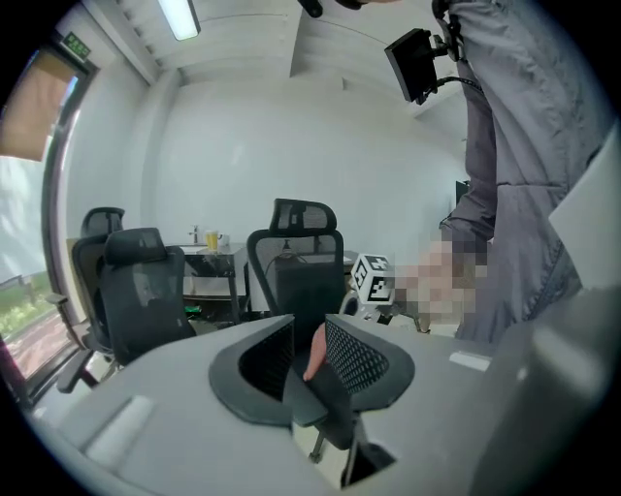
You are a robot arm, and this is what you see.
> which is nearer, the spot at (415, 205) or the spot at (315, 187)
The spot at (315, 187).
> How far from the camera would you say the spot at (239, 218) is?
1.22 m.
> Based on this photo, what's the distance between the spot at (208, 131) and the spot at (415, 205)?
2.43 m.
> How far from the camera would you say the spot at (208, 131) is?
1.01 m.
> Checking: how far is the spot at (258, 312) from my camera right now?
1.41 m.
